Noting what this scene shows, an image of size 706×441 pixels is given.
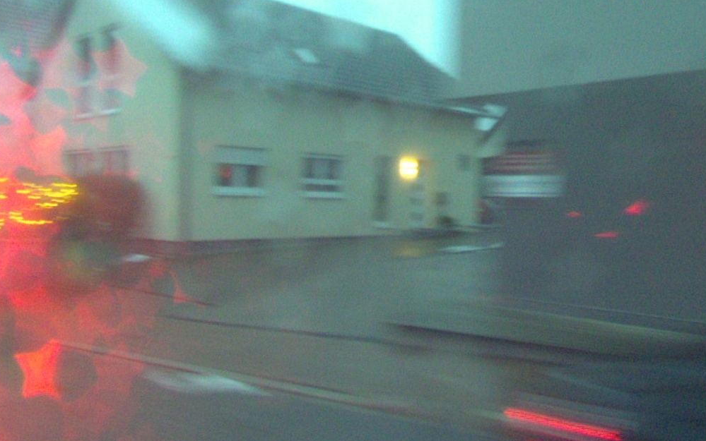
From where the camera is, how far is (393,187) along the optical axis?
21.2m

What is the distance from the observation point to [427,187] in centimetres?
2262

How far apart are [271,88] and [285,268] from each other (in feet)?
18.2

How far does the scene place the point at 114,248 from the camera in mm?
15606

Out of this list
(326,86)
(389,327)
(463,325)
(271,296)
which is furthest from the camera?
(326,86)

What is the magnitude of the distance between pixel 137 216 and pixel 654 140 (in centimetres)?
1208

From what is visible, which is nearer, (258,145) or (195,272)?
(195,272)

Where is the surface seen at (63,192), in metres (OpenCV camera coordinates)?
(-6.12, -0.57, 14.70)

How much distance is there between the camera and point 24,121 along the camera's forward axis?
21631mm

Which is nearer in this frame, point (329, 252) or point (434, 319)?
point (434, 319)

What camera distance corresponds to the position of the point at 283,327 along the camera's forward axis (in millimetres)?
9378

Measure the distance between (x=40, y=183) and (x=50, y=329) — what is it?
17.2ft

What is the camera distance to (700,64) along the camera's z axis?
6646mm

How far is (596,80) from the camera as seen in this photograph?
741cm

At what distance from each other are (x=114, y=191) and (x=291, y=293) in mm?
6087

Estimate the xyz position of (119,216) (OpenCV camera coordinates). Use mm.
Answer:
(-5282, -73, 15739)

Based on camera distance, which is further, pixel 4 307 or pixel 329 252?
pixel 329 252

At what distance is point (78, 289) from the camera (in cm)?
1387

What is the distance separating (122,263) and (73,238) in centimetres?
115

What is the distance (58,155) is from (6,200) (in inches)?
239

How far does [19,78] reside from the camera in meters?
21.5

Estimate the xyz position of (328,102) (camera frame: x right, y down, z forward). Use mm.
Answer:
(-664, -3093, 19086)

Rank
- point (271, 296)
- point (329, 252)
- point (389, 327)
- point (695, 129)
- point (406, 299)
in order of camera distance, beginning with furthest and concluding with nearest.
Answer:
point (329, 252)
point (271, 296)
point (406, 299)
point (389, 327)
point (695, 129)
